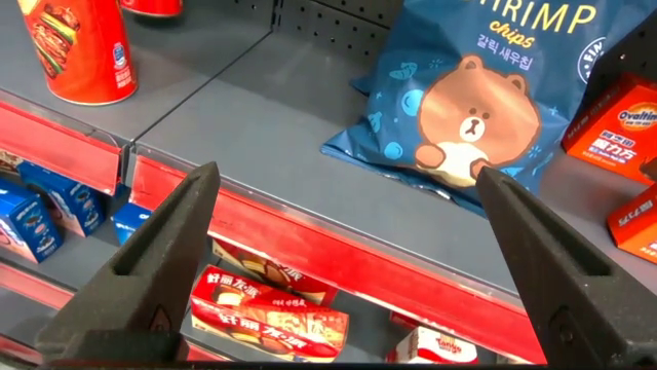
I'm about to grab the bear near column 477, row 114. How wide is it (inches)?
3.7
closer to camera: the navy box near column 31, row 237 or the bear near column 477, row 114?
bear
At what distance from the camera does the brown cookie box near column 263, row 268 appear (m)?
0.621
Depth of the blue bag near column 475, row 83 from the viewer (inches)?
10.3
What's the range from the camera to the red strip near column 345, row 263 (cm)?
26.1
